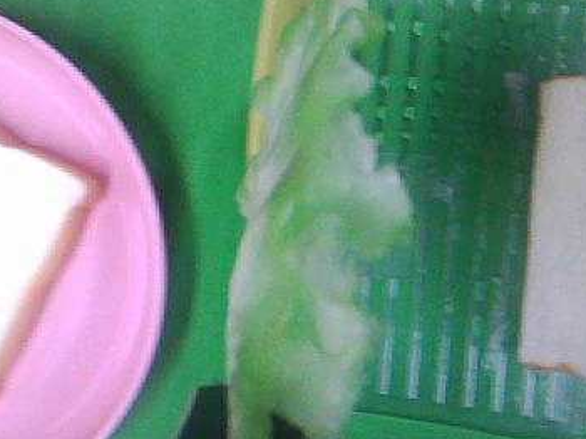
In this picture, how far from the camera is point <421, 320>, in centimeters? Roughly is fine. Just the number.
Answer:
34
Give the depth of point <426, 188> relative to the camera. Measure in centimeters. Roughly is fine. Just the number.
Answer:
34
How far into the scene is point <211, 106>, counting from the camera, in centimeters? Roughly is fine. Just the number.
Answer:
34
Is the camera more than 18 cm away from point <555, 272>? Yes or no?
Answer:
yes
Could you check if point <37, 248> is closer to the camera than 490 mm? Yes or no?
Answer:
yes
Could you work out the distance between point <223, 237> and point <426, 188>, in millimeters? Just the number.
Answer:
84
